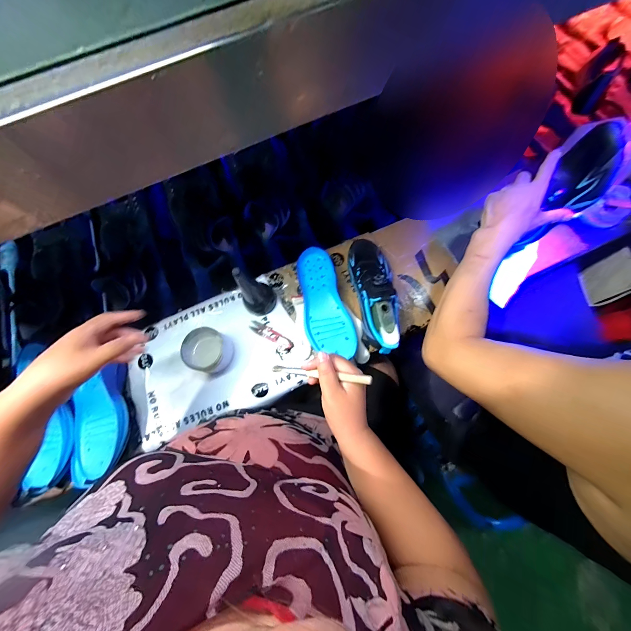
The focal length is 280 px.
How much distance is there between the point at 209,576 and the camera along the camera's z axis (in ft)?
0.612

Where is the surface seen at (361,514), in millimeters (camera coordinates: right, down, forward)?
(47, 205, 287)

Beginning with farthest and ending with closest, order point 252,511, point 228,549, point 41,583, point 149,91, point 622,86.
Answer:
point 622,86, point 149,91, point 252,511, point 228,549, point 41,583

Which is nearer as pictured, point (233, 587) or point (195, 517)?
point (233, 587)

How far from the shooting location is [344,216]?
686mm

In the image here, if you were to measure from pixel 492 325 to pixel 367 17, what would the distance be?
77.0 centimetres

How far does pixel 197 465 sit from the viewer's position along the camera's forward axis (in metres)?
0.278

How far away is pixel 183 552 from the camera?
196 mm

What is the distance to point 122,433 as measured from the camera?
51.2 cm

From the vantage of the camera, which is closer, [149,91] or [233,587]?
[233,587]

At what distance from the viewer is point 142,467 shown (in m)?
0.262

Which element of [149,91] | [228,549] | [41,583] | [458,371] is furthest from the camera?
[149,91]

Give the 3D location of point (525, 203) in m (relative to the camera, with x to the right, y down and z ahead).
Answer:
(0.337, -0.179, 0.447)

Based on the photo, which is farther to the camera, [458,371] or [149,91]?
[149,91]

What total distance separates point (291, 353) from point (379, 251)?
28.0 centimetres

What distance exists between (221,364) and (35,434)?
283 mm

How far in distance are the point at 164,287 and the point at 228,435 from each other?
0.461 m

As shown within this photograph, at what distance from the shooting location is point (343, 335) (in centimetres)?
54.6

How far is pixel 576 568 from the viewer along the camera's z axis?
97.1 cm

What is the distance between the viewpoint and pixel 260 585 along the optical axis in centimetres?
19.3

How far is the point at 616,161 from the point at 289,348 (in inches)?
22.70

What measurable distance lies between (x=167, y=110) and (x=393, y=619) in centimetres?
80.3

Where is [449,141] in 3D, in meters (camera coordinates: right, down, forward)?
(0.371, -0.481, 0.773)
